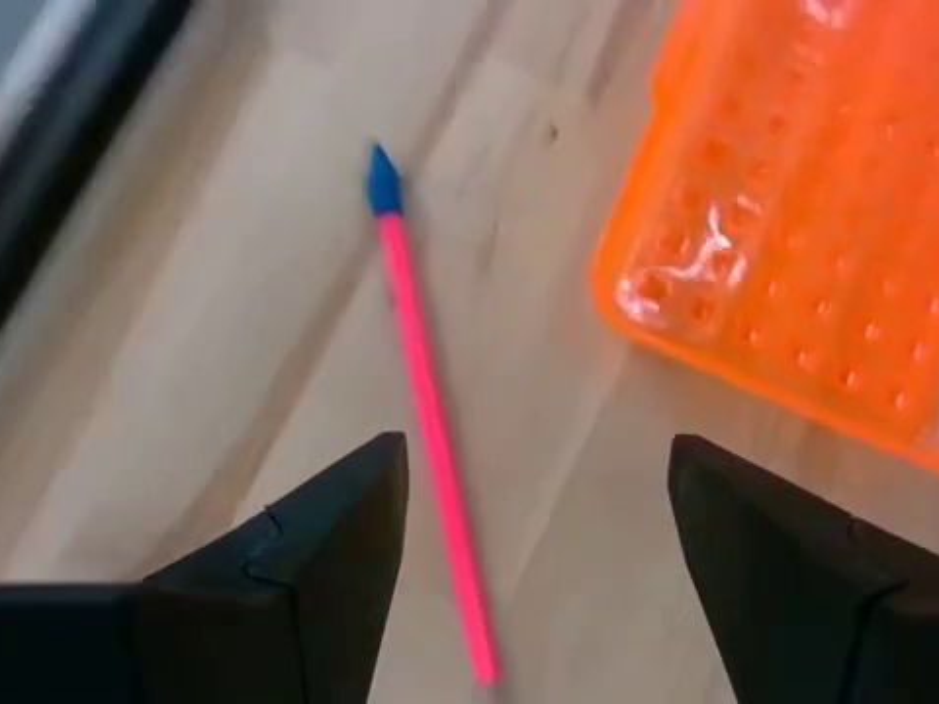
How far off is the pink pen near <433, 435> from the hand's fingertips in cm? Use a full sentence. From the end effector fingertips to the pink pen near <433, 435> it is 9.3 cm.
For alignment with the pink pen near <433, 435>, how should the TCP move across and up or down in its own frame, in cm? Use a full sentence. The alignment correction needed for the pink pen near <433, 435> in the gripper frame is 2.9 cm to the left and 3.5 cm down.
